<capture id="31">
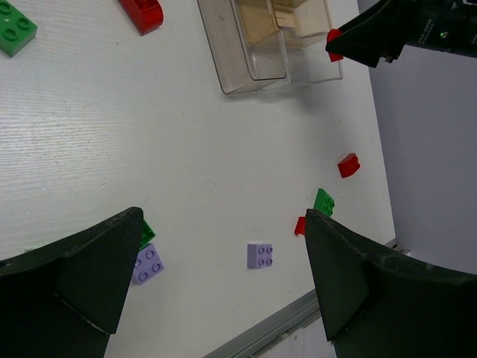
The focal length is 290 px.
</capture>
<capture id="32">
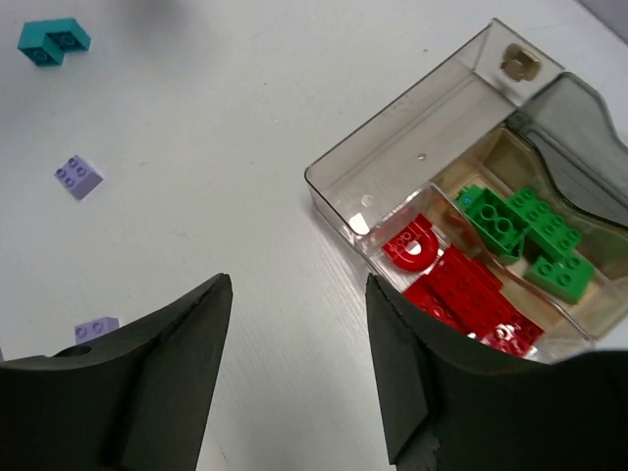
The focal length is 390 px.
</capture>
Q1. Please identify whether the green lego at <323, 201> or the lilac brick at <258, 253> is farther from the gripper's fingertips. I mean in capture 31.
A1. green lego

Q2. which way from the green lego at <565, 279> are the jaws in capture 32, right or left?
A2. left

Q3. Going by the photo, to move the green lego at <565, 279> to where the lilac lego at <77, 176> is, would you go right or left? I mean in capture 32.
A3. left

